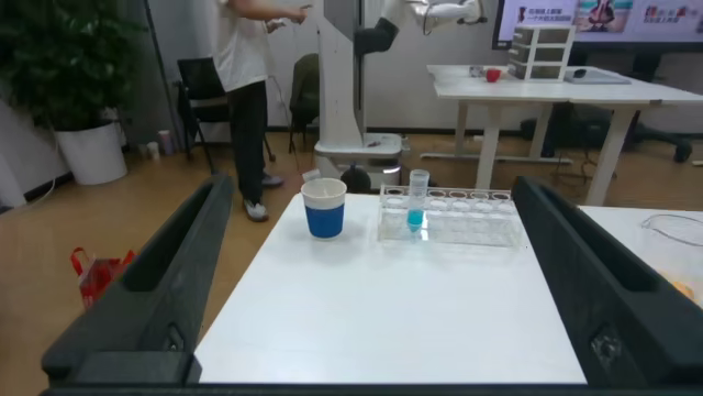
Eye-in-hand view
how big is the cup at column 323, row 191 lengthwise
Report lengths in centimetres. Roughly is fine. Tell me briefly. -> 10 cm or so.
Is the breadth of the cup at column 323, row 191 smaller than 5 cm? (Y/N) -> N
